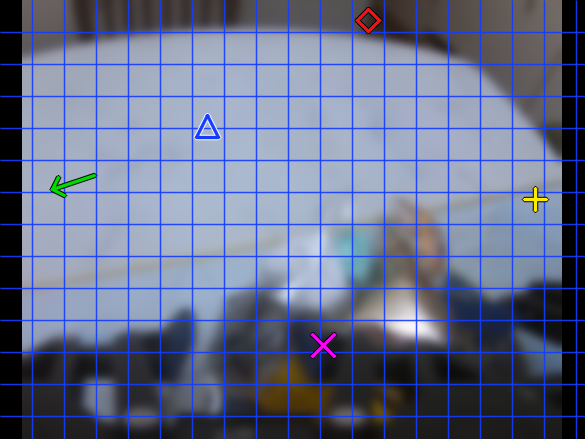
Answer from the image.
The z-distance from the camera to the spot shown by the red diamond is 235 centimeters.
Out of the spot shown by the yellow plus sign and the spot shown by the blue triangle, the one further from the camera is the spot shown by the yellow plus sign.
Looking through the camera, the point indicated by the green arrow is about 21 centimeters away.
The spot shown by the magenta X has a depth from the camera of 11 centimeters.
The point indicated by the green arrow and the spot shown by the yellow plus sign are 47 centimeters apart.
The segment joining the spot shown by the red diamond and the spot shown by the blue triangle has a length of 261 centimeters.
